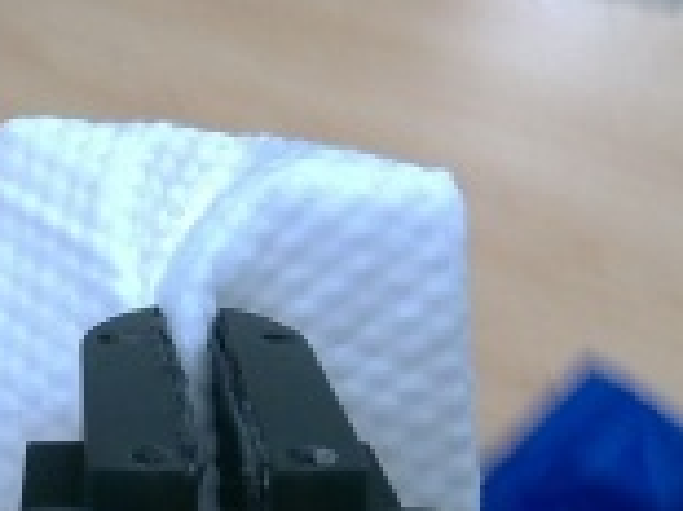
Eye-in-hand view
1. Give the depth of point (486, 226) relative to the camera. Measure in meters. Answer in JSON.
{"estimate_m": 0.364}
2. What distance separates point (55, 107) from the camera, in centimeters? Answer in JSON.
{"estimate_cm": 42.5}
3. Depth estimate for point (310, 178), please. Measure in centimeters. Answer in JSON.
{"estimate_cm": 11.7}
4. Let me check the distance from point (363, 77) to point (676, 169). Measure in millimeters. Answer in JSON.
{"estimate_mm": 131}
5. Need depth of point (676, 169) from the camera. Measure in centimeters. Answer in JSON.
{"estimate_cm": 39.2}
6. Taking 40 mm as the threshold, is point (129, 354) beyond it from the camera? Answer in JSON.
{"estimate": true}
